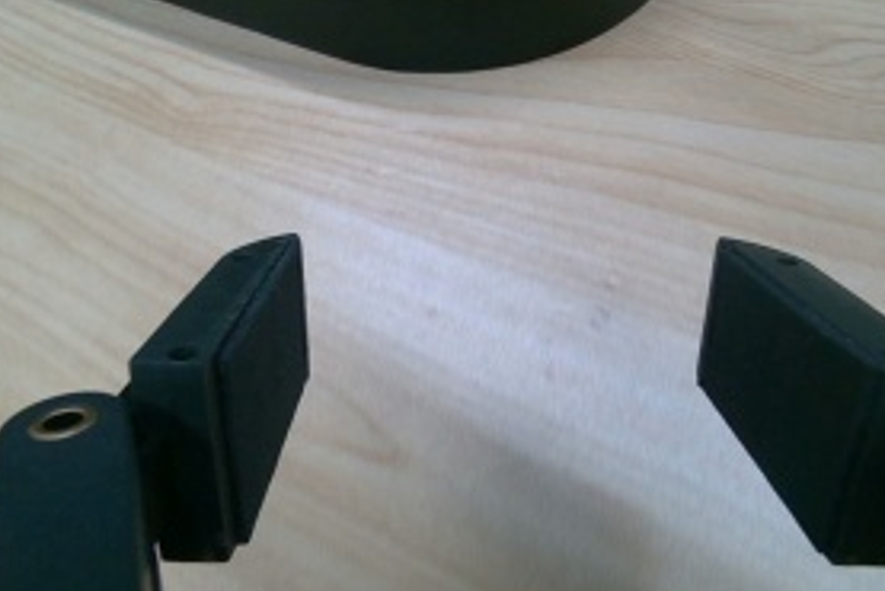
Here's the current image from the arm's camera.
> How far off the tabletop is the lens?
approximately 13.6 cm
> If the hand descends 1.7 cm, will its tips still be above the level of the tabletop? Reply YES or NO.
YES
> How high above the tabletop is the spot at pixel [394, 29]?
approximately 1.5 cm
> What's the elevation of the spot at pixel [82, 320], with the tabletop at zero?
approximately 0.0 cm
